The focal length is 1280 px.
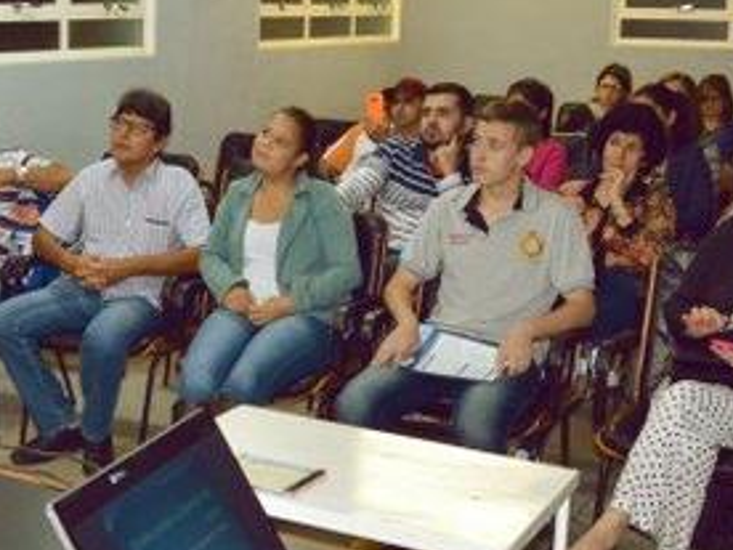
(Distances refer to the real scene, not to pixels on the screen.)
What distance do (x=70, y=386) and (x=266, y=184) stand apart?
1266 mm

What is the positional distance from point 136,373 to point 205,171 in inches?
80.4

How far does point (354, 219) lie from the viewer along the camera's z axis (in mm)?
3986

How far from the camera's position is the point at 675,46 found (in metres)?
9.10

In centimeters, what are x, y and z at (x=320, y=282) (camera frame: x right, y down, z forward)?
(-14, 2, 375)

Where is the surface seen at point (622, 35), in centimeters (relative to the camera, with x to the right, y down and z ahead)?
(177, -167, 929)

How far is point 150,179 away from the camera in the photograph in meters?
4.15

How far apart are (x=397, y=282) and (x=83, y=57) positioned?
272 cm

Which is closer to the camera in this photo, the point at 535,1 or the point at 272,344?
the point at 272,344

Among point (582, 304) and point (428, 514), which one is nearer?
point (428, 514)

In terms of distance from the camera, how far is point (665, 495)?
3.11 metres

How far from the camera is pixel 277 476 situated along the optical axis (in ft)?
7.93

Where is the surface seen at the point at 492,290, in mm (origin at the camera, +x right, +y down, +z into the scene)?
(337, 43, 3577)

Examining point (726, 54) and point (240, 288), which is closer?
point (240, 288)

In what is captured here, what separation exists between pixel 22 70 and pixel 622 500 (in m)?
3.34

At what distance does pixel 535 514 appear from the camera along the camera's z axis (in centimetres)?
234

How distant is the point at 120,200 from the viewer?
13.5ft

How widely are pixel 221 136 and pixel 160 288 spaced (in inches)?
120

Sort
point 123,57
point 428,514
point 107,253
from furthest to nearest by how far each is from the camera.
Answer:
point 123,57 > point 107,253 > point 428,514

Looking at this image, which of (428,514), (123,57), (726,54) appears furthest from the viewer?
(726,54)

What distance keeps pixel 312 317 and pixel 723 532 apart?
1279mm

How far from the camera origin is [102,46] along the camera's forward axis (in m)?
6.06

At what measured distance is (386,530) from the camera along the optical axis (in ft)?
7.36
